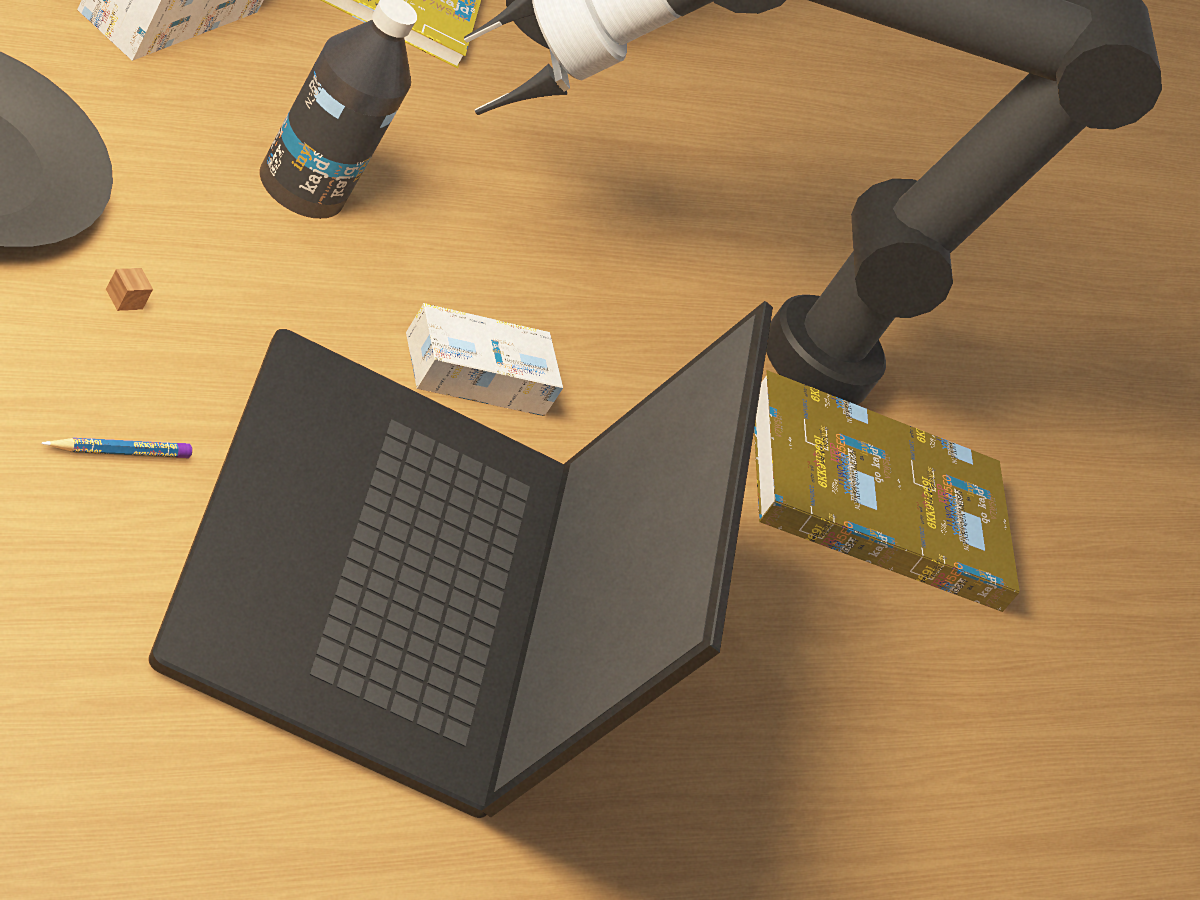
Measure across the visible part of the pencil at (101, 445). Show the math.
Physical size ≈ 10.3 cm
Edges: (42, 443), (192, 450)
Size in pixels = √((192 − 42)² + (450 − 443)²) = 150 px
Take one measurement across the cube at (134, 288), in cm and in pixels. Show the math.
Physical size ≈ 3.2 cm
Edges: (106, 290), (151, 288)
Size in pixels = √((151 − 106)² + (290 − 288)²) = 45 px
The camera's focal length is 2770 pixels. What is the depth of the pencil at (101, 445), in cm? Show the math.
Distance = focal length × physical size / size in pixels = 2770 × 10.3 / 150 = 190.2 cm
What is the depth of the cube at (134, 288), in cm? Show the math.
Distance = focal length × physical size / size in pixels = 2770 × 3.2 / 45 = 197.0 cm
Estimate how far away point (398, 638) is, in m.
1.818
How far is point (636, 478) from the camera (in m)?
1.890
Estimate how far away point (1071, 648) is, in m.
2.179
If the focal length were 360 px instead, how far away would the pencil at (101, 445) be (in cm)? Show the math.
Distance = focal length × physical size / size in pixels = 360 × 10.3 / 150 = 24.7 cm
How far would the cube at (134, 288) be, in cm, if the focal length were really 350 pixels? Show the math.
Distance = focal length × physical size / size in pixels = 350 × 3.2 / 45 = 24.9 cm
